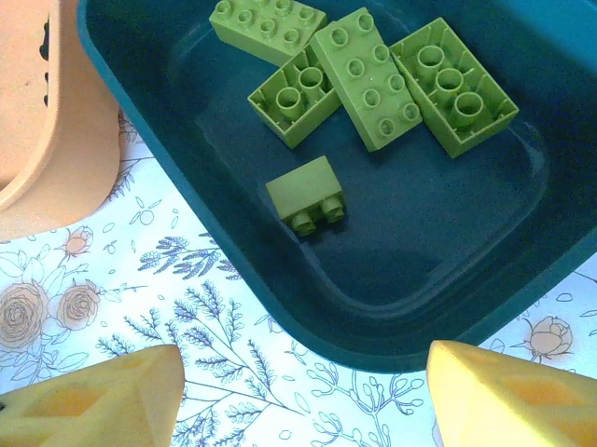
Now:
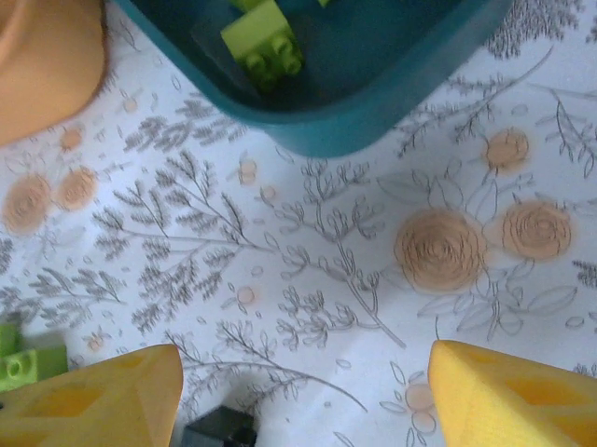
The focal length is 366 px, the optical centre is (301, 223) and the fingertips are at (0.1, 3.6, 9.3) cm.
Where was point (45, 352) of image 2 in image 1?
out of view
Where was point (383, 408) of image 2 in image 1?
out of view
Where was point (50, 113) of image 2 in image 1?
[58, 218]
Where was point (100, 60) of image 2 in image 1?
[116, 163]
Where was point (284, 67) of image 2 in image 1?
[327, 218]
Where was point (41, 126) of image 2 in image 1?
[44, 228]
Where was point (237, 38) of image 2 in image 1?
[284, 194]
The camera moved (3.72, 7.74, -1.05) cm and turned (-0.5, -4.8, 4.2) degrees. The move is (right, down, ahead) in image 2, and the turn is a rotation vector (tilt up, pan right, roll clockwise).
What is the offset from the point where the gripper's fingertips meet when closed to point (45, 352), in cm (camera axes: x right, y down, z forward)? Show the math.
Same point in image 1: out of view, so can't triangulate
Estimated depth ≈ 19.9 cm
Right of the camera ≈ -14.2 cm
Down from the camera ≈ 7.2 cm
From the fingertips = (right, down, depth) − fingertips = (-14.2, 7.2, 19.9) − (0.1, 3.6, 9.3) = (-14.3, 3.6, 10.6) cm
Between the fingers? no
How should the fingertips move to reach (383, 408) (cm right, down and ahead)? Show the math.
Same point in image 1: out of view, so can't triangulate
Estimated depth ≈ 15.9 cm
Right of the camera = (x − centre x) × depth ÷ focal length = (383 − 301) × 15.9 ÷ 366 = 3.6 cm
Down from the camera = (y − centre y) × depth ÷ focal length = (408 − 223) × 15.9 ÷ 366 = 8.0 cm
From the fingertips = (right, down, depth) − fingertips = (3.6, 8.0, 15.9) − (0.1, 3.6, 9.3) = (3.5, 4.4, 6.6) cm
Between the fingers? no
